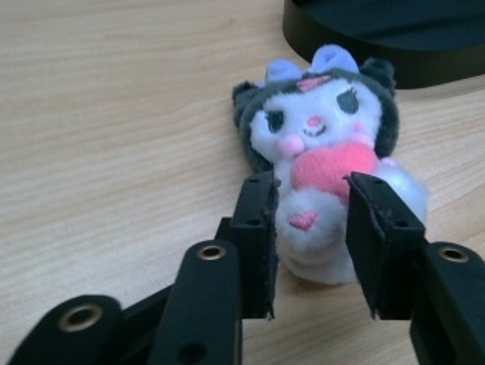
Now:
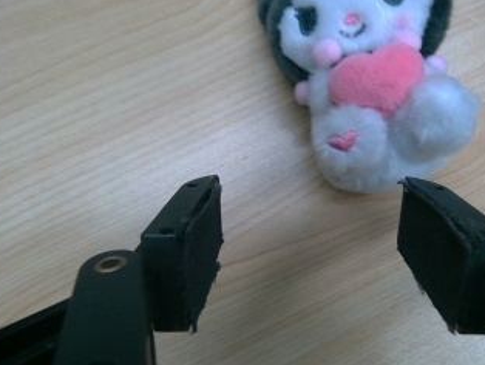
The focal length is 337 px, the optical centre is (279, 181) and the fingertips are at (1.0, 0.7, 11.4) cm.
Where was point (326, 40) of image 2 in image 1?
[291, 136]
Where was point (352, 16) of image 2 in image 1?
[314, 119]
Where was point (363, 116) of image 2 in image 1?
[322, 198]
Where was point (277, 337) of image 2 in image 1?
out of view
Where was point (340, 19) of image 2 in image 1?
[304, 121]
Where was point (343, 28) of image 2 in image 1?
[306, 128]
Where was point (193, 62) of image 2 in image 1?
[168, 154]
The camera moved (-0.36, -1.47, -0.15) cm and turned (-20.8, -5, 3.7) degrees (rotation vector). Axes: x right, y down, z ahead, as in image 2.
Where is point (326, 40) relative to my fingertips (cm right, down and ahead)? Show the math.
Match in image 1: (291, 136)
Lens distortion: small
Corrected for the turn = (291, 136) rotated by (20.8, 5, -3.7) degrees = (317, -4)
Disparity in y = -4 - 40 = -44 px
Pixels from centre = -4 - 181 = -185 px
Depth = (focal length * move down - pixels from centre * move ahead) / disparity = (337 * (-1.47) - (-185) * (-0.15)) / (-44) = (-495.39 - 27.75) / (-44) = -523.14 / (-44) = 11.9 cm
Right of the camera = (x - centre x) * depth / focal length = (326 - 279) * 11.9 / 337 = 1.7 cm
Down from the camera = (y - centre y) * depth / focal length = (40 - 181) * 11.9 / 337 = -5.0 cm
Offset = (right, down, depth) - fingertips = (1.7, -5.0, 11.9) - (1.0, 0.7, 11.4) = (0.7, -5.7, 0.5) cm
Would the fingertips close on that exact spot? no
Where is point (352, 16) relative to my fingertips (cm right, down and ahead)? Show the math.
Match in image 1: (314, 119)
Lens distortion: small
Corrected for the turn = (314, 119) rotated by (20.8, 5, -3.7) degrees = (343, -29)
Disparity in y = -29 - 16 = -45 px
Pixels from centre = -29 - 181 = -210 px
Depth = (focal length * move down - pixels from centre * move ahead) / disparity = (337 * (-1.47) - (-210) * (-0.15)) / (-45) = (-495.39 - 31.5) / (-45) = -526.89 / (-45) = 11.7 cm
Right of the camera = (x - centre x) * depth / focal length = (352 - 279) * 11.7 / 337 = 2.5 cm
Down from the camera = (y - centre y) * depth / focal length = (16 - 181) * 11.7 / 337 = -5.7 cm
Offset = (right, down, depth) - fingertips = (2.5, -5.7, 11.7) - (1.0, 0.7, 11.4) = (1.5, -6.4, 0.3) cm
Would the fingertips close on that exact spot? no
